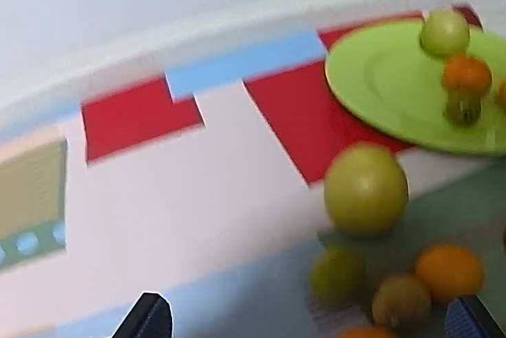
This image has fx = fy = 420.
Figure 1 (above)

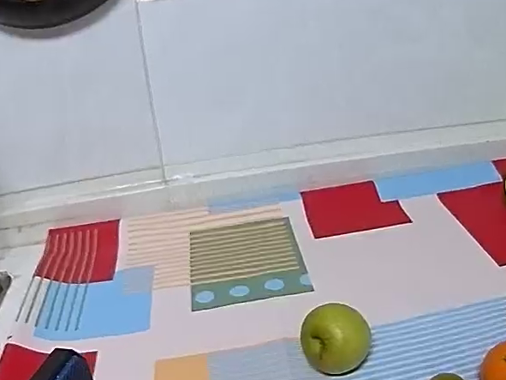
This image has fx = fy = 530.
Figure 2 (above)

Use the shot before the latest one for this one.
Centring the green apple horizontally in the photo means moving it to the left.
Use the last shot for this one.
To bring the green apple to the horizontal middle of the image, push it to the left.
